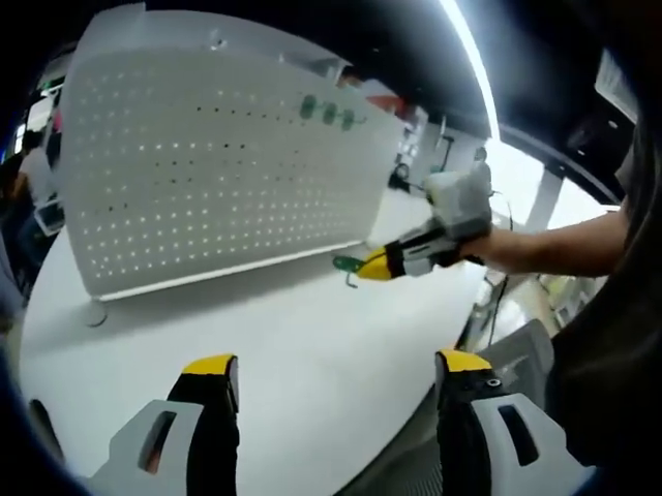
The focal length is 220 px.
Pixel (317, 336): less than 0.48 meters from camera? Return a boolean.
True
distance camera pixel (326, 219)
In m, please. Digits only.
0.499
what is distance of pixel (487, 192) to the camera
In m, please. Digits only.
0.187
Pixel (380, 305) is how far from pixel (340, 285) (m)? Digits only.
0.089
